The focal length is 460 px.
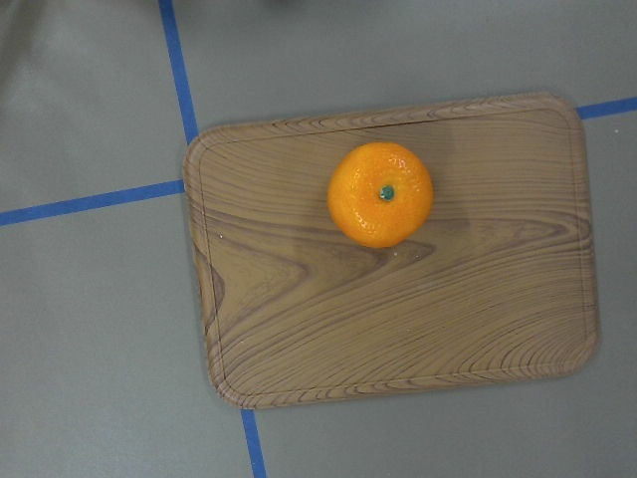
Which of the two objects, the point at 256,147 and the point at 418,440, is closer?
the point at 256,147

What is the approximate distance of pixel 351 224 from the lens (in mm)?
299

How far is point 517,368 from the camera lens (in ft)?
1.16

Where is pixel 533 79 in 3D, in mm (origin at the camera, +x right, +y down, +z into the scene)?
(165, -124, 354)

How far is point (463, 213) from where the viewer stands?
0.35m

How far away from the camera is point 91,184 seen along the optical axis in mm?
353

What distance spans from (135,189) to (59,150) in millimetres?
65

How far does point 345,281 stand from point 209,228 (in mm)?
109

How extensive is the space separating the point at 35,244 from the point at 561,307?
405 mm

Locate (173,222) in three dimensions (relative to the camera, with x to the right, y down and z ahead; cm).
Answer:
(-11.1, -1.5, 35.5)

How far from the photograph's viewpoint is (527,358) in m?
0.35

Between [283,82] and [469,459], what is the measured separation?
1.078 feet

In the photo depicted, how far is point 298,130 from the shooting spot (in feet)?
1.12

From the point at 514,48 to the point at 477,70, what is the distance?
33mm

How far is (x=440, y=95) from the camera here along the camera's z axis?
13.92 inches

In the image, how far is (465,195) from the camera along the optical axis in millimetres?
346

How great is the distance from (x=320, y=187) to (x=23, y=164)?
0.23 m

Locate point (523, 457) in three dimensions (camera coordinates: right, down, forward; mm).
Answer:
(162, 172, 367)

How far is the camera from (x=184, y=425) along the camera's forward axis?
0.36 metres
